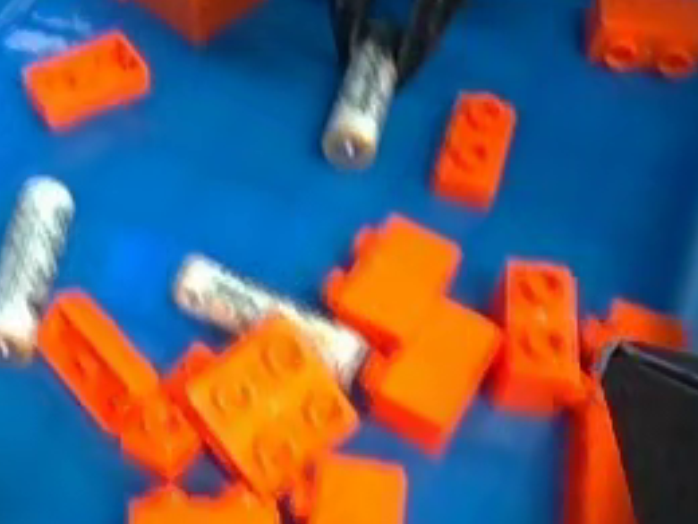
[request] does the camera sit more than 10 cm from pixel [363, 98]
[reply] Yes
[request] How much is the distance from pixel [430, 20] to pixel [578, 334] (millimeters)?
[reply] Approx. 91 mm
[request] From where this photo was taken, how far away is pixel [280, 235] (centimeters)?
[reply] Approx. 27.3 cm
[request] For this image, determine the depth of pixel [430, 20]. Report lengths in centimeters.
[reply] Approx. 28.7 cm
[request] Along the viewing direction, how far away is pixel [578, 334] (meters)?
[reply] Approx. 0.261 m
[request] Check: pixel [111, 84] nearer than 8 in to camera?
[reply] No
